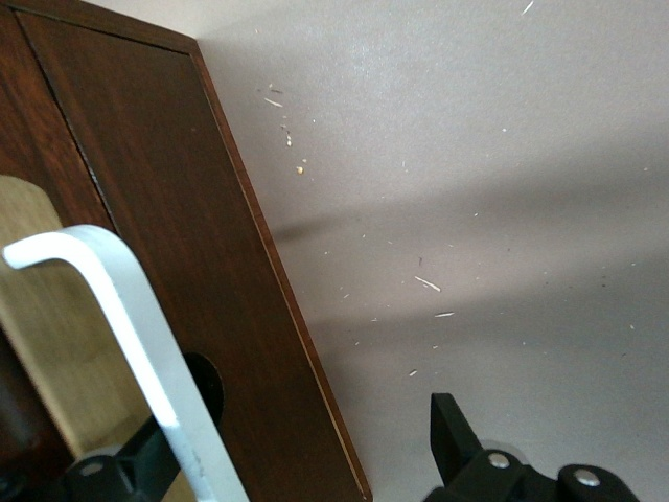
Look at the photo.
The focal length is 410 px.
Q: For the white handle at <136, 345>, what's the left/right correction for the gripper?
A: Looks like 4.9 centimeters to the left.
